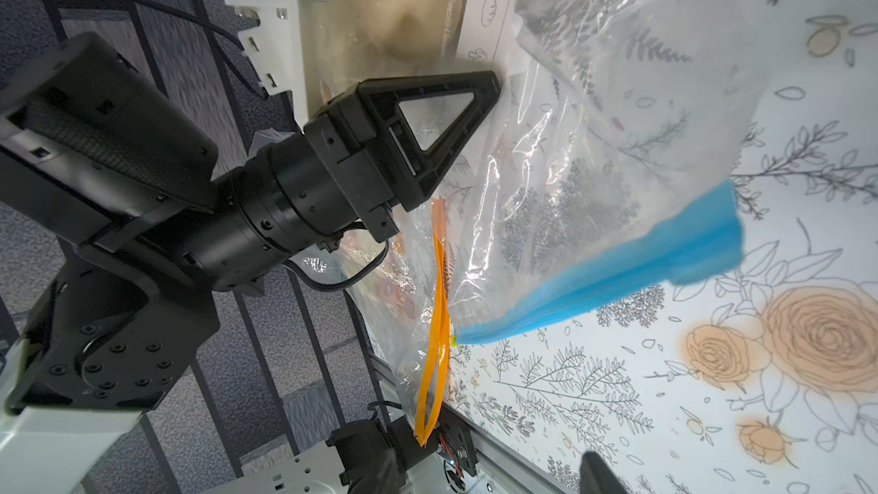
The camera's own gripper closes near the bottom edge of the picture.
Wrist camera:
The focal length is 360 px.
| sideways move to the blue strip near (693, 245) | 9.0 centimetres right |
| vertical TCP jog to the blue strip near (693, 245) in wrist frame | 2.4 centimetres up |
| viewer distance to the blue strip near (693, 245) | 15.9 centimetres |
